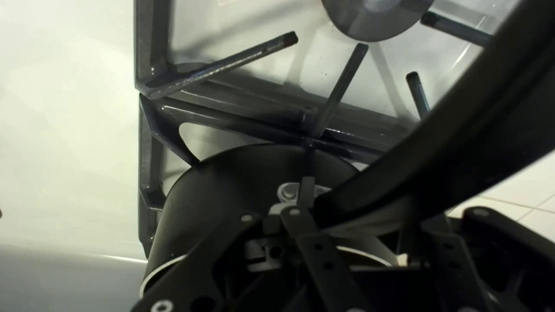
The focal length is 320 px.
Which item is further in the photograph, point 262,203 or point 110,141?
point 110,141

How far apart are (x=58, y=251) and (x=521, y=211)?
544 millimetres

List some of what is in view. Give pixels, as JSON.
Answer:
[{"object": "pot wall", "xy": [216, 195]}]

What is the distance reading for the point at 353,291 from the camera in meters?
0.076

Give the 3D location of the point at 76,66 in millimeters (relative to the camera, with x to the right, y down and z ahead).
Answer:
(-141, -63, 221)

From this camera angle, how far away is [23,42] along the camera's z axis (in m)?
0.208

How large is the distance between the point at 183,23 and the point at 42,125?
152mm

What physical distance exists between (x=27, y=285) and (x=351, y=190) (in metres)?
0.557

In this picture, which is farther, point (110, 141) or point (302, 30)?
point (110, 141)

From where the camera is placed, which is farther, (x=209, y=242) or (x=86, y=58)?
(x=86, y=58)

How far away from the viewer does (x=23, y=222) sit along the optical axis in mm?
358

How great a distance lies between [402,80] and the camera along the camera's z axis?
25.6cm

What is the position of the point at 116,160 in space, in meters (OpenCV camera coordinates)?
(-0.148, 0.003, 0.289)

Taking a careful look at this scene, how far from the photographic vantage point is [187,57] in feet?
0.749

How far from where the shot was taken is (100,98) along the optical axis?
0.240 meters

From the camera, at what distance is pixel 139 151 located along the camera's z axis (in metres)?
0.271

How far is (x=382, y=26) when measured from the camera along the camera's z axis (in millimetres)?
198

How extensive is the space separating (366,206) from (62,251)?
0.438 metres
